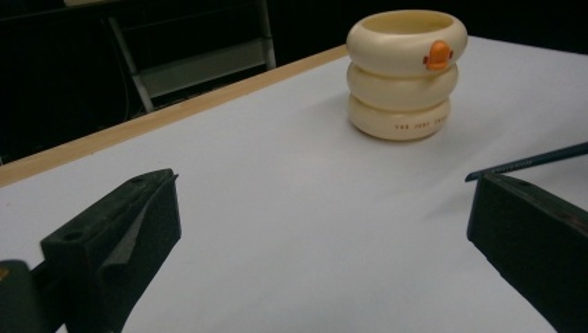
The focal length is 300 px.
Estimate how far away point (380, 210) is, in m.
0.23
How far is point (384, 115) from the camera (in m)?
0.28
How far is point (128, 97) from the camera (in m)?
1.52
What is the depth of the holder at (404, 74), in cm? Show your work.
True size ≈ 9.5 cm
Opposite edges: (347, 75), (456, 75)
Apparent size = 456 - 347 = 109 px
Distance from the camera = focal length · true size / apparent size = 300 · 9.5 / 109 = 26.1 cm
